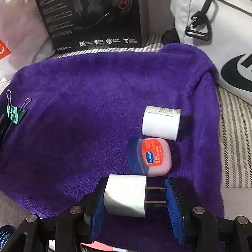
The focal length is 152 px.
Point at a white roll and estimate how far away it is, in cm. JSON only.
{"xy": [161, 122], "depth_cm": 12.8}
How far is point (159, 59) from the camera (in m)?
0.172
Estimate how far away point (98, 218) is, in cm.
7.8
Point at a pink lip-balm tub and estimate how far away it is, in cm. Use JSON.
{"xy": [154, 157], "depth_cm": 12.0}
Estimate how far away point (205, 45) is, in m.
0.145
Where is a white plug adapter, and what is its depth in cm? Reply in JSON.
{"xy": [126, 198], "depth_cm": 9.9}
